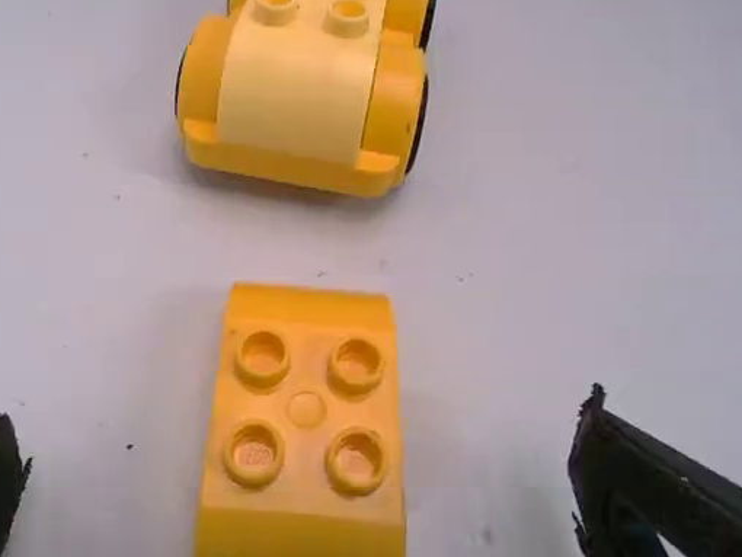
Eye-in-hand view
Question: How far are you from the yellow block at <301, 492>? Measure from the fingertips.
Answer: about 11 mm

